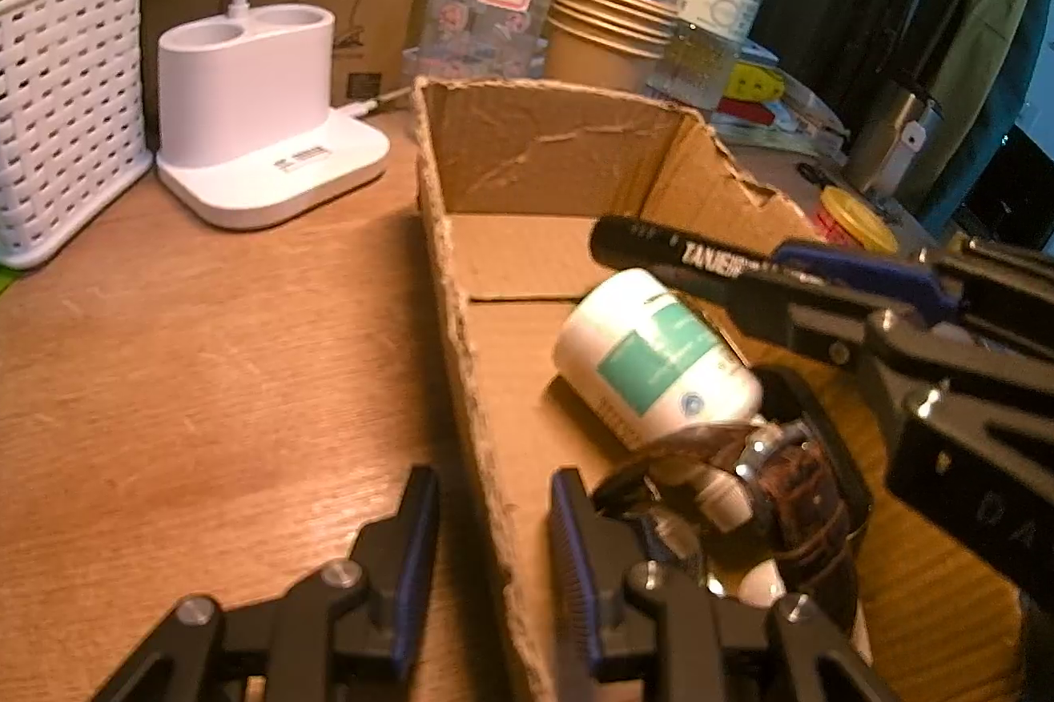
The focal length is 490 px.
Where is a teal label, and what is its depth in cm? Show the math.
Position in the image: (673, 340)
Opposite edges: (635, 330), (679, 378)
Apparent span = sqrt((679 - 635)^2 + (378 - 330)^2) = 65 px
True span ≈ 1.7 cm
Depth = focal length * true span / apparent span = 490 * 1.7 / 65 = 12.8 cm
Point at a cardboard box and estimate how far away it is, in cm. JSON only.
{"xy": [516, 163], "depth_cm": 19.9}
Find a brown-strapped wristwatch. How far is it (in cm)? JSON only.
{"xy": [783, 471], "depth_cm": 7.5}
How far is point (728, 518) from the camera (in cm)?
8.0
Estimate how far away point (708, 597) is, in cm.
6.9
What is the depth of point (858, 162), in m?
0.424
